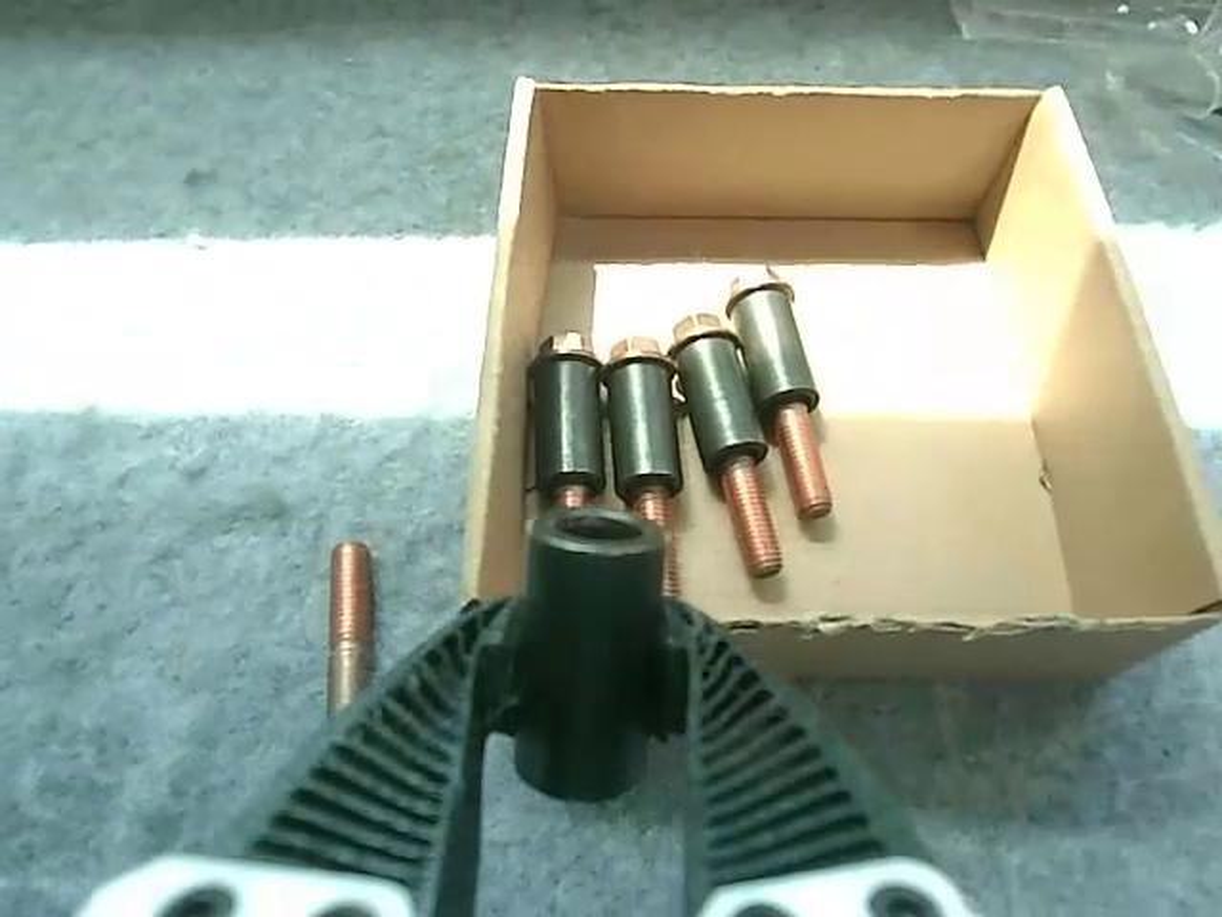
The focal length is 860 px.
Q: Do you know how wide the short dark metal cylinder sleeve at (592, 619) is? A rough figure will do.
A: 20 mm.
Q: How long is the short dark metal cylinder sleeve at (592, 619) in reality?
1) 129 mm 2) 40 mm 3) 72 mm 4) 23 mm
A: 2)
Q: Tell me which of the brown cardboard box at (1024, 526) and the short dark metal cylinder sleeve at (592, 619) sits nearer to the lens.
1) the short dark metal cylinder sleeve 2) the brown cardboard box
A: 1)
